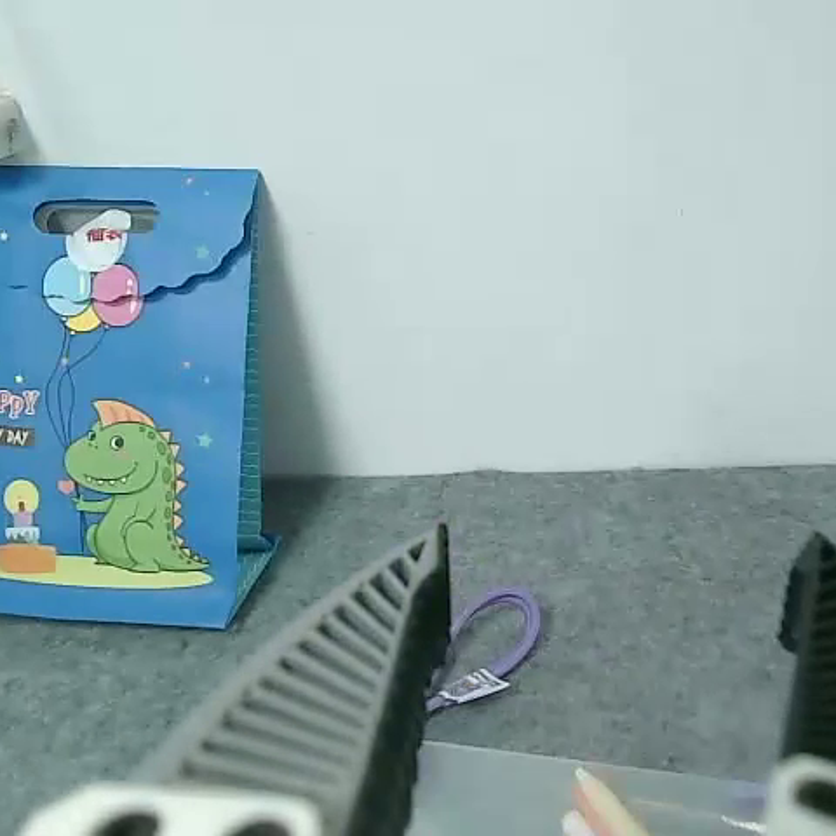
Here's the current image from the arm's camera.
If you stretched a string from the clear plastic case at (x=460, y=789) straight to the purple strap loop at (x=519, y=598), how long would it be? 4.6 inches
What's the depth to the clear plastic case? 14.2 inches
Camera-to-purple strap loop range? 17.8 inches
